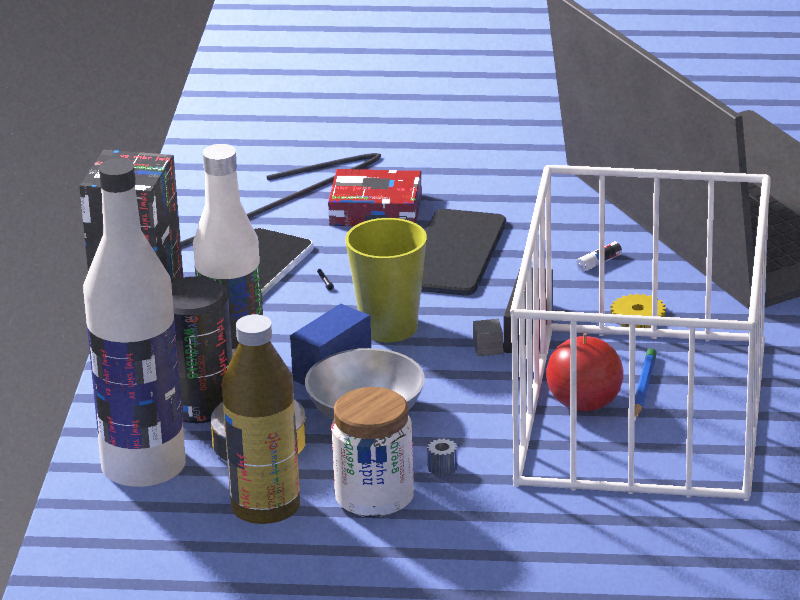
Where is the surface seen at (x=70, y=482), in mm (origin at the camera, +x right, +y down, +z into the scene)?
(-293, 162, 2595)

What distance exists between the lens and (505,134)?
3.15 m

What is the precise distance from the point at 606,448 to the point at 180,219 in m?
0.61

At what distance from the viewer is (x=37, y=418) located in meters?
3.82

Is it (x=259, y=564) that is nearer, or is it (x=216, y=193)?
(x=259, y=564)

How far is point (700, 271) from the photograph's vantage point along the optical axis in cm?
287.5

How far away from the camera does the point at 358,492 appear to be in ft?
8.25

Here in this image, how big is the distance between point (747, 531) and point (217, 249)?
1.795 feet

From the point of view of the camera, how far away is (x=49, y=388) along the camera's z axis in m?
3.88

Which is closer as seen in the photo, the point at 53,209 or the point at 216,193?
the point at 216,193

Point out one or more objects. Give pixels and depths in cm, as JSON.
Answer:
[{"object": "block", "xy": [328, 338], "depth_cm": 269.6}, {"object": "gear", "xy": [442, 457], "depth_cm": 257.7}]

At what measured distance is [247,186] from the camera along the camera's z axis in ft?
10.04

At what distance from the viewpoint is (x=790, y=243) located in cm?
289.6

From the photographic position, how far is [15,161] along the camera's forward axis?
4443 millimetres

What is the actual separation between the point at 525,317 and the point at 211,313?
30.9 centimetres

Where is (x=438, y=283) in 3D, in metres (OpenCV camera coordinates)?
(0.038, -0.016, 2.860)

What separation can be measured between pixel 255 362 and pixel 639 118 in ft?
1.93
